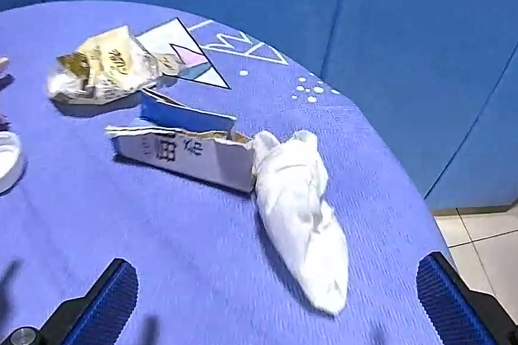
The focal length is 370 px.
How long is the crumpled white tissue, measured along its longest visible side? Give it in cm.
8.1 centimetres or so.
